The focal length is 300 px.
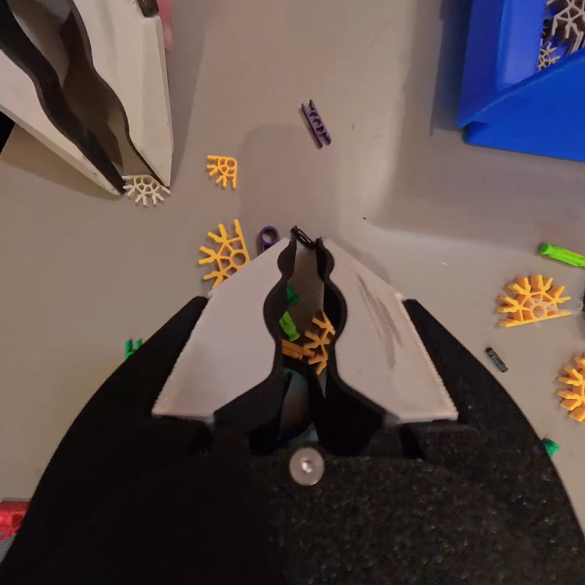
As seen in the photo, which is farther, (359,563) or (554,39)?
(554,39)

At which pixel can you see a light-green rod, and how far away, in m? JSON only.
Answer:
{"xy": [572, 258], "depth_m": 0.151}

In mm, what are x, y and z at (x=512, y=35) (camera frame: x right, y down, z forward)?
(79, -93, 98)

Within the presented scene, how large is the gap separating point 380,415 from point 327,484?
0.78 inches

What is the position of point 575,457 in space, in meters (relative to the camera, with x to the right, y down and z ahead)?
(0.156, 0.089, 0.164)

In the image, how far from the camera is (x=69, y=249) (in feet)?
0.50

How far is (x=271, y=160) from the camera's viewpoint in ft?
0.49

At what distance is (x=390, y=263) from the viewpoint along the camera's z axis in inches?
6.13

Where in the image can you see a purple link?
(269, 237)

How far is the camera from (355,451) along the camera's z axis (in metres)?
0.15

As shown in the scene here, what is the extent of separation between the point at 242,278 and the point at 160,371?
41mm

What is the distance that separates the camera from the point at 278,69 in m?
0.15

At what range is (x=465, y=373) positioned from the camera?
7.2 cm

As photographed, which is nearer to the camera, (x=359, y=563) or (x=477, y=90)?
(x=359, y=563)

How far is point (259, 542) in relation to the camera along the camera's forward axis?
4.6 centimetres

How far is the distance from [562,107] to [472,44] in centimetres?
4.8

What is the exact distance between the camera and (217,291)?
10.0cm

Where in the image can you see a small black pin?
[301, 235]

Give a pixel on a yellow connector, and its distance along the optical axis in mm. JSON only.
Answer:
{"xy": [225, 254], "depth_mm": 151}

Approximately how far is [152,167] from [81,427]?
110 millimetres
